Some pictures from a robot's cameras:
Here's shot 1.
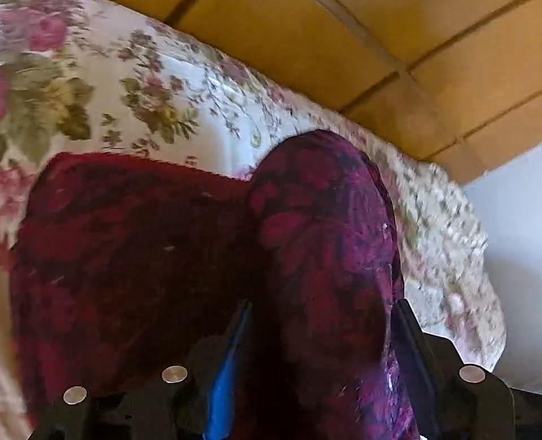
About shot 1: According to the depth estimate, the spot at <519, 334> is 96.4 cm from the camera.
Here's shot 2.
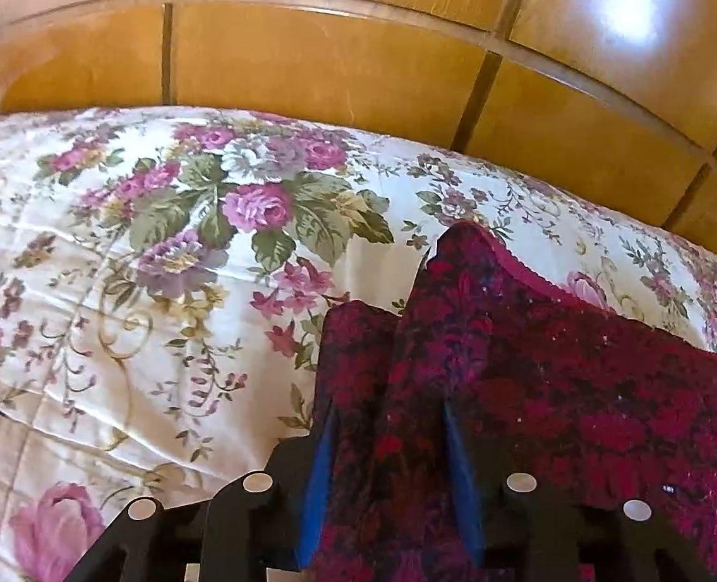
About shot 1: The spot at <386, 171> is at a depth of 62.9 cm.
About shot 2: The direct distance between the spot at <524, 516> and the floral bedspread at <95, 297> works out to 23.5 cm.
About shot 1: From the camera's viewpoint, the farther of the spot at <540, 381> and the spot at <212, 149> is the spot at <540, 381>.
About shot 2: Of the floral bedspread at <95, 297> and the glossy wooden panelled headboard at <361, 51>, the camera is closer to the floral bedspread.
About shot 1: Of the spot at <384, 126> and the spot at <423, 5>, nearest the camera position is the spot at <423, 5>.
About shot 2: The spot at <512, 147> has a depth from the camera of 44.7 cm.
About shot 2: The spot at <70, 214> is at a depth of 23.4 cm.
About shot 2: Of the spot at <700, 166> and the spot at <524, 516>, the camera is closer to the spot at <524, 516>.
